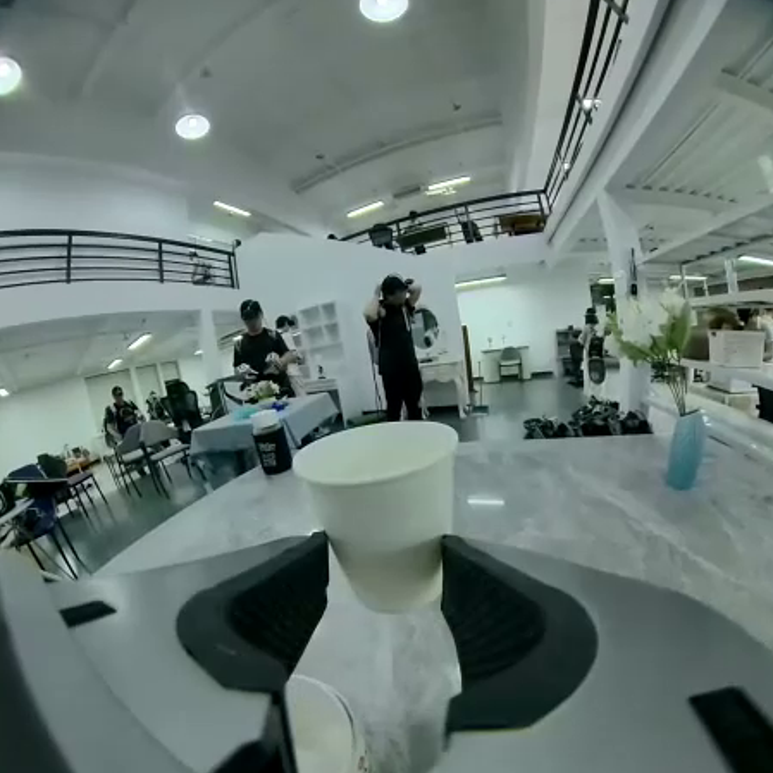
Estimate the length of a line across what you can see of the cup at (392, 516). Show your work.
Real size ≈ 5.2 cm
Endpoints: (317, 516), (453, 516)
Size in pixels = 453 - 317 = 136 px
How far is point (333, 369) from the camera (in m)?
3.927
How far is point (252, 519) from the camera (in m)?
0.435
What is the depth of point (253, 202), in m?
4.353
